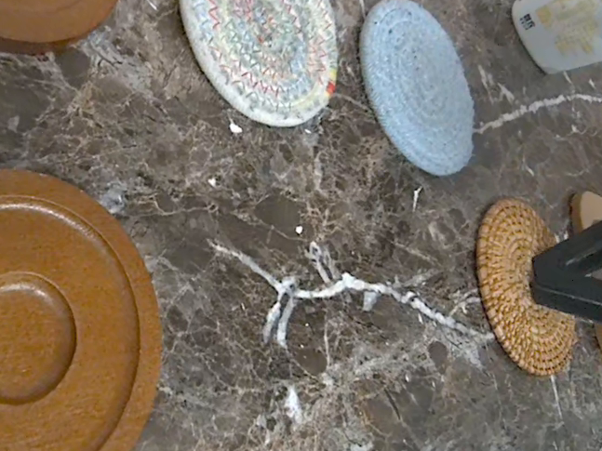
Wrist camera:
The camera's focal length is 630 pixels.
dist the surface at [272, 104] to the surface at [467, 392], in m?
Around 0.192 meters.
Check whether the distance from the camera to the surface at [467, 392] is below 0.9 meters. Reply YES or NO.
YES
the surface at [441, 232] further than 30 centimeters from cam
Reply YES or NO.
YES
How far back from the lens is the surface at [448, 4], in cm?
Estimated at 46.7 centimeters.
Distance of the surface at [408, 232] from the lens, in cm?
The surface at [408, 232] sits about 37.7 centimeters away.
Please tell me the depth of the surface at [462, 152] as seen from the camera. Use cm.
Approximately 42.2 centimeters.
